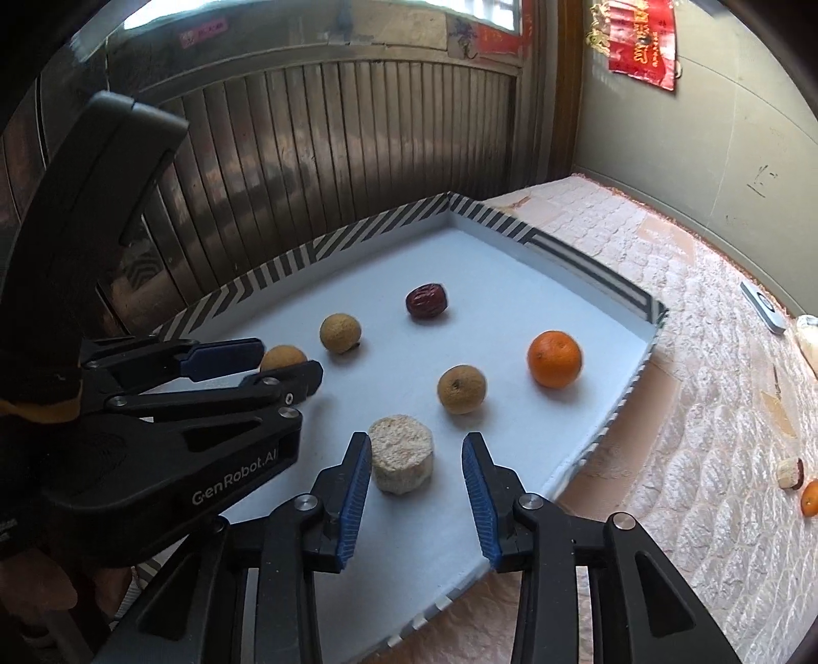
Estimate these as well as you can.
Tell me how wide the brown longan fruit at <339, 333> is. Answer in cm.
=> 2.4 centimeters
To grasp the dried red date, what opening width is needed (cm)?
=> 2.6 centimeters
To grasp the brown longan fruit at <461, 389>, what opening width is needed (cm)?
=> 2.4 centimeters
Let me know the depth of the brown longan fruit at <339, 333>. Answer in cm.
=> 17.5 centimeters
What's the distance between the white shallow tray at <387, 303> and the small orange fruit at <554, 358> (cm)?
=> 11.9 centimeters
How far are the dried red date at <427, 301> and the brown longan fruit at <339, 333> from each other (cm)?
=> 5.9 centimeters
